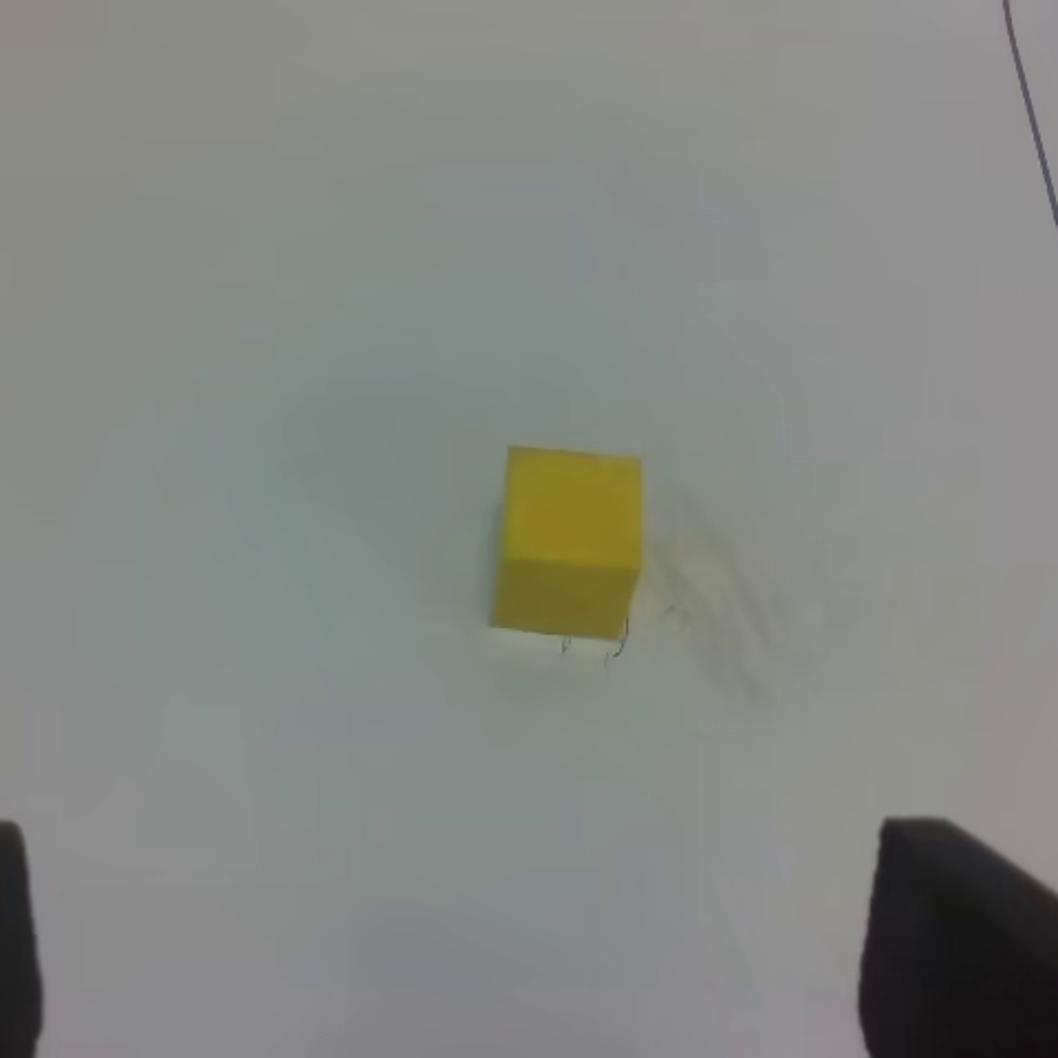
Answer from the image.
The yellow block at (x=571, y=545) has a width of 3.8 cm.
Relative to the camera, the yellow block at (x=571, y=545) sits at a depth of 36.5 cm.
